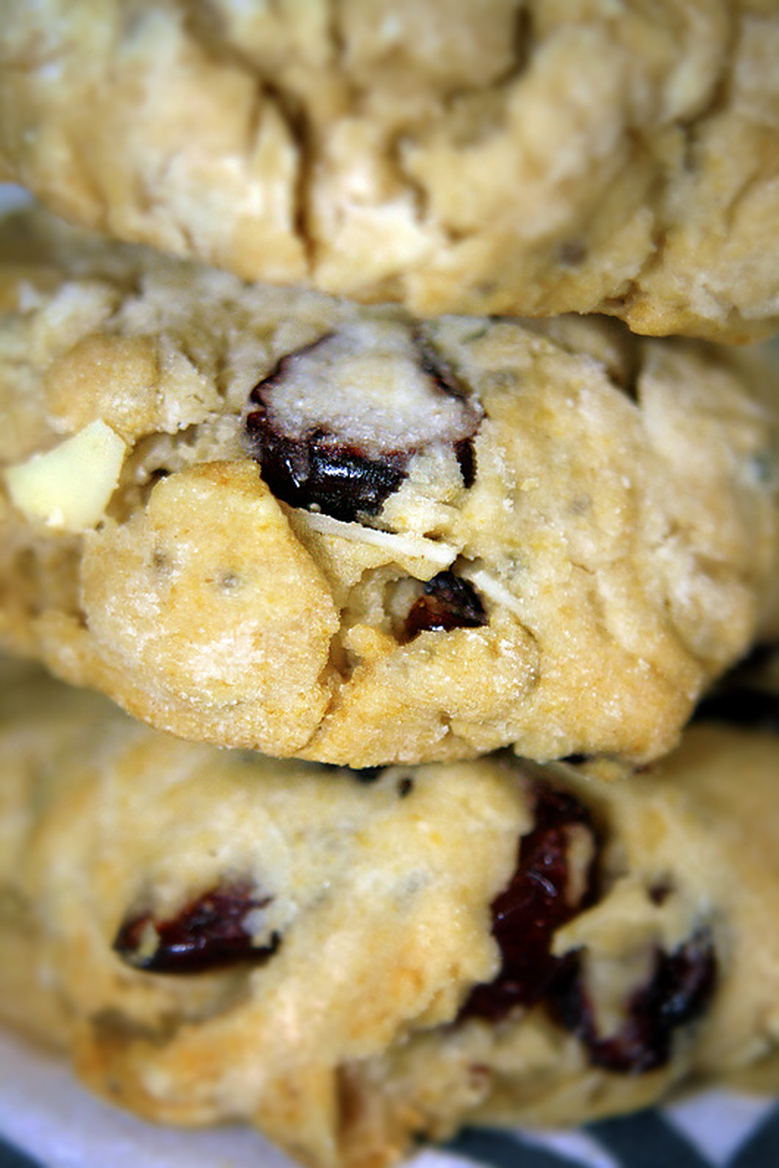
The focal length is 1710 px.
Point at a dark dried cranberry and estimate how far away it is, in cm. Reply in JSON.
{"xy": [535, 907], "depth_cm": 8.9}
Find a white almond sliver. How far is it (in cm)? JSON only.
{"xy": [385, 539], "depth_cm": 8.1}
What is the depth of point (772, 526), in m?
0.096
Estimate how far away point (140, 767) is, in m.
0.095
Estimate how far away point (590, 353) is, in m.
0.089
